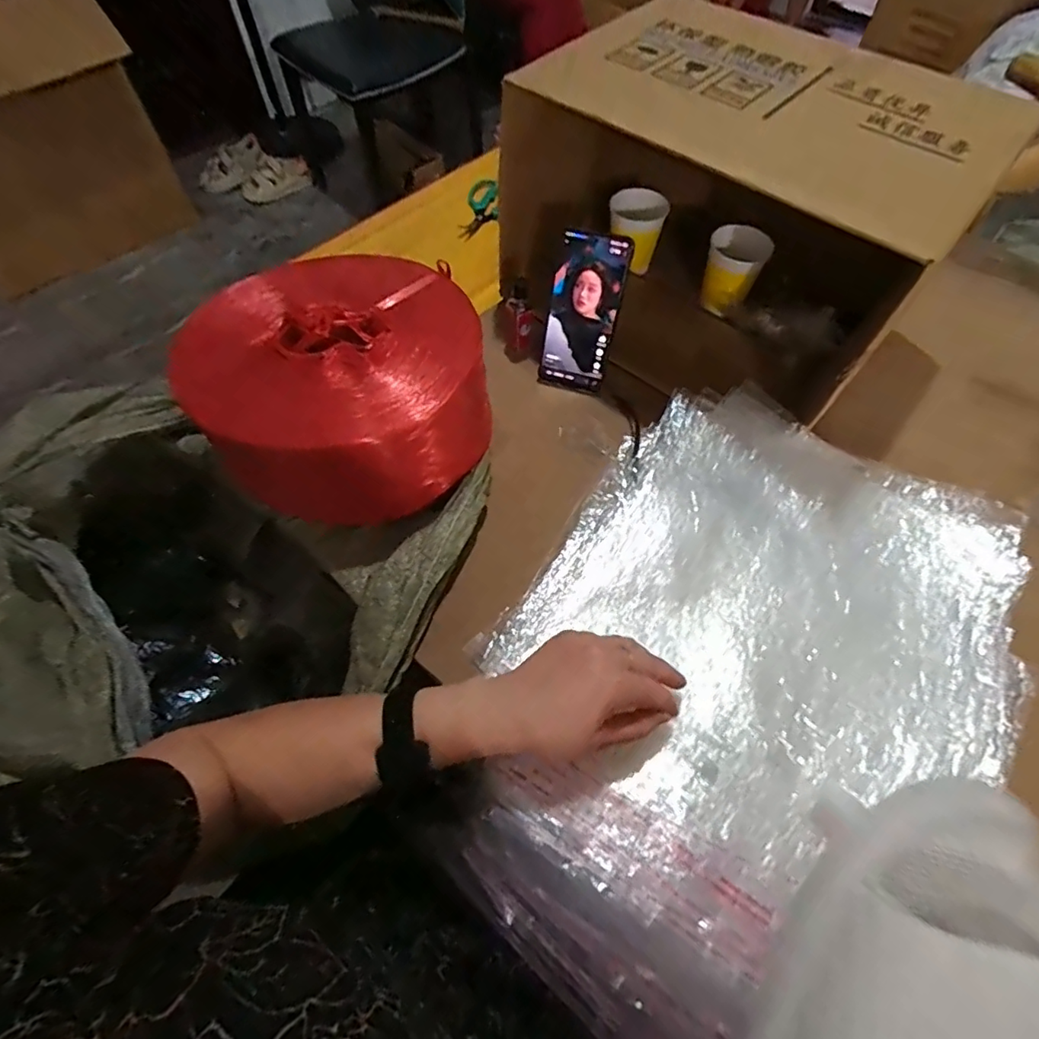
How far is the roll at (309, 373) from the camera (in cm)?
54.6
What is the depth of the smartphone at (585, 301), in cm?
59.1
